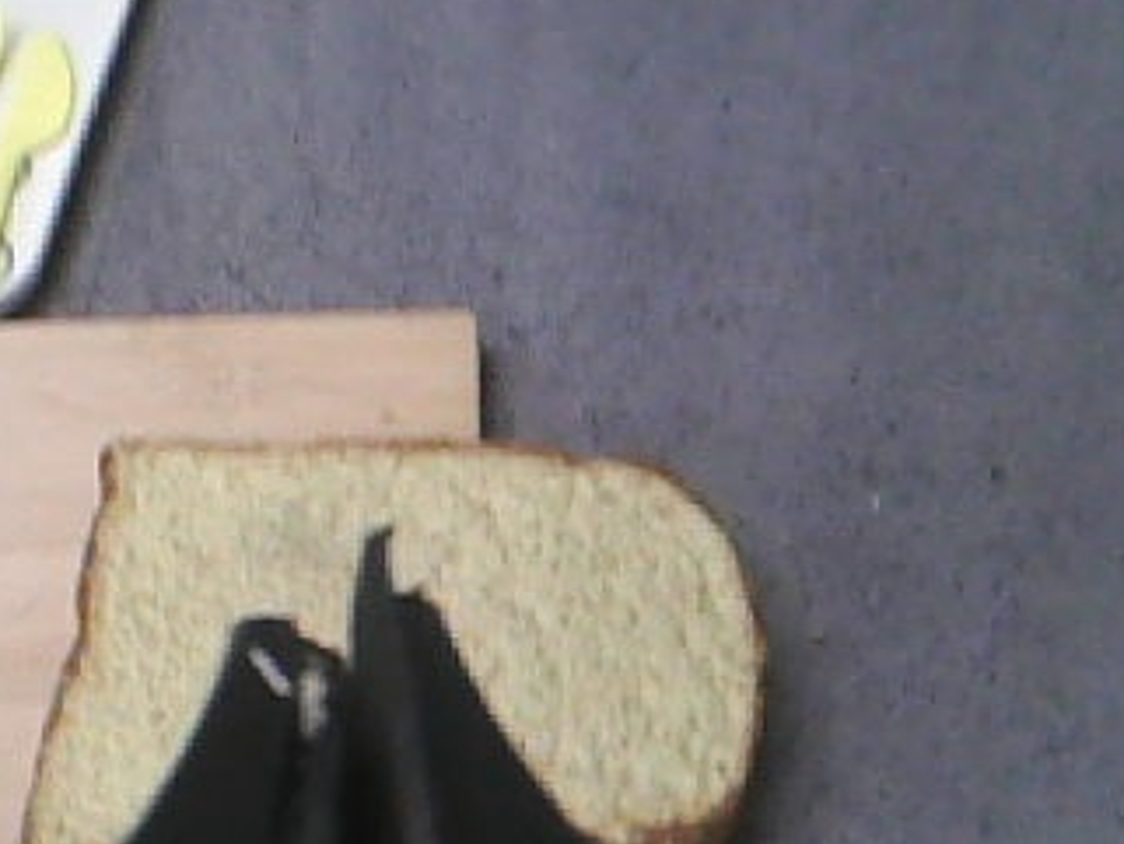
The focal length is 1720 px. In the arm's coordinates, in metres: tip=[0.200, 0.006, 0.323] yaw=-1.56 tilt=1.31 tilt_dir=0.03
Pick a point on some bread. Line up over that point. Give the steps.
Bread: pixel (586, 583)
Where the gripper would land: below the image
Error right in the image ≈ 0.036 m
Error up in the image ≈ 0.177 m
Image right, in the arm's axes = (cos(yaw), sin(yaw)) = (cos(-1.56), sin(-1.56)) = (0.011, -1.000)
Image up, in the arm's axes = (-sin(yaw), cos(yaw)) = (1.000, 0.011)
Move = error right × image right + error up × image up = 0.036 × (0.011, -1.000) + 0.177 × (1.000, 0.011) = (0.177, -0.034) m
Target = tip + move = (0.200, 0.006) + (0.177, -0.034) = (0.377, -0.028) m
Distance to move = √(0.177² + (-0.034)²) = 0.180 m
Lined up to begin with (within 0.02 m)? 0.180 ≥ 0.02, so no
